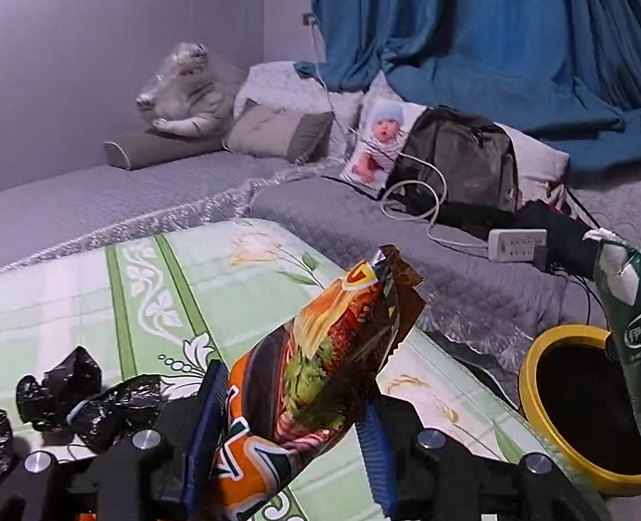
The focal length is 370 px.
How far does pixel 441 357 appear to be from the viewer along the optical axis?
366 millimetres

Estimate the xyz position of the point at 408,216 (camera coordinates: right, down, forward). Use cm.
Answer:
(26.4, -13.1, 109.7)

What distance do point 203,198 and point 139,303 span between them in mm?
825

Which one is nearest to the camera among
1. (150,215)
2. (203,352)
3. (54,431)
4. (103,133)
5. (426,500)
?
(426,500)

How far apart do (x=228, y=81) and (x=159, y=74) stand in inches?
18.91

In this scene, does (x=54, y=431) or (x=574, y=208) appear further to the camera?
(x=574, y=208)

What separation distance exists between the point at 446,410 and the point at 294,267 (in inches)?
10.92

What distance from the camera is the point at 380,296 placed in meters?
0.09

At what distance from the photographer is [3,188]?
1281mm

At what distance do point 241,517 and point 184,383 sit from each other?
0.26 m

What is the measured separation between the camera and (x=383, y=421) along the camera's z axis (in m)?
0.09

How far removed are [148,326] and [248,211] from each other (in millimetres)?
893

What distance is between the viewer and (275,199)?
1.21 metres

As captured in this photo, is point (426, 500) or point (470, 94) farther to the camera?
point (470, 94)

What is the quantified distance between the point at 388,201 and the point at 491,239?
42.6 centimetres

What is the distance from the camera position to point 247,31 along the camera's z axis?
82.84 inches

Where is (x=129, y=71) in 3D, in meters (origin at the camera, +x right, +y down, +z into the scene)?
(-0.988, -1.017, 1.610)

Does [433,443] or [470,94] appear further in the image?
[470,94]

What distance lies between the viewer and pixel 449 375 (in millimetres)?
337

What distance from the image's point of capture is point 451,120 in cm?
118.8

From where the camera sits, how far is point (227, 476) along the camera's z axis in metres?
0.08

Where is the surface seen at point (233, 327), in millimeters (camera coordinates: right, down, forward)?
(-93, 72, 387)

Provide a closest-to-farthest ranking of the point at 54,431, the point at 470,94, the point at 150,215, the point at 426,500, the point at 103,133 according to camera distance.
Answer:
the point at 426,500
the point at 54,431
the point at 150,215
the point at 470,94
the point at 103,133
